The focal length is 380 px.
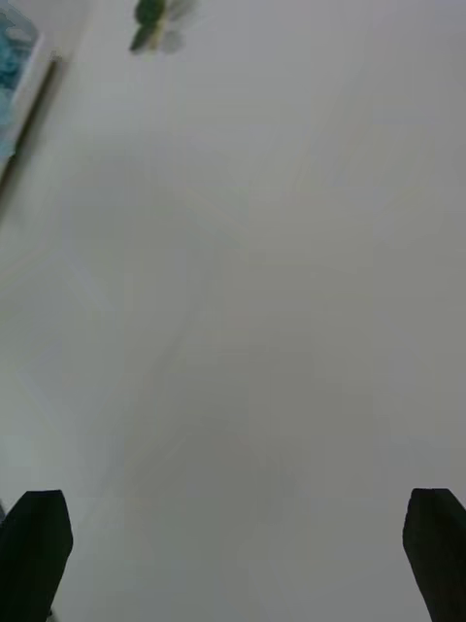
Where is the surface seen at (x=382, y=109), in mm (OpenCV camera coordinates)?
(108, -143, 265)

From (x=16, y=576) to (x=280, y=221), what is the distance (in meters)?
0.266

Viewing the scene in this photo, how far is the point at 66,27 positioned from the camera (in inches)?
23.01

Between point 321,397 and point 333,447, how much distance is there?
0.032m

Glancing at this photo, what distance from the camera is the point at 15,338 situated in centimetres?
50.0

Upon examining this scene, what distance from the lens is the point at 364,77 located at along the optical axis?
278mm

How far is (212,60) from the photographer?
378 millimetres

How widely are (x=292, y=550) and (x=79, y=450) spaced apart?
0.238 m

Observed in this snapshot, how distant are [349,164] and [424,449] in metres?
0.194

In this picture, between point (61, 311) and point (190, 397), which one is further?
point (61, 311)

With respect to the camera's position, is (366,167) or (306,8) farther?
(306,8)

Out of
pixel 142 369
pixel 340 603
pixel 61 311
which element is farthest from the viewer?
pixel 61 311

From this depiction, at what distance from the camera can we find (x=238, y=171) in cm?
33.0

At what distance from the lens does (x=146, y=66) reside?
0.442 metres

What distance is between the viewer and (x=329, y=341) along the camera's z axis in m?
0.257

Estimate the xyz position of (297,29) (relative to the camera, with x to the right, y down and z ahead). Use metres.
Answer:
(0.059, -0.241, 0.322)

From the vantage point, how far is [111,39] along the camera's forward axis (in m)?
0.500

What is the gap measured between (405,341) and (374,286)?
1.59 inches

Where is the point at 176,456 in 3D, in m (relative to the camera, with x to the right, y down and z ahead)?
(-0.043, 0.118, 0.313)

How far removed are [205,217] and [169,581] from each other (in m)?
0.301

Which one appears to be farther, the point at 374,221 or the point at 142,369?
the point at 142,369

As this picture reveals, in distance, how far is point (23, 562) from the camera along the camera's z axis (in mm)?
77

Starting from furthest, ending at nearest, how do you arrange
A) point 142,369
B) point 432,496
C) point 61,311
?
point 61,311 > point 142,369 > point 432,496
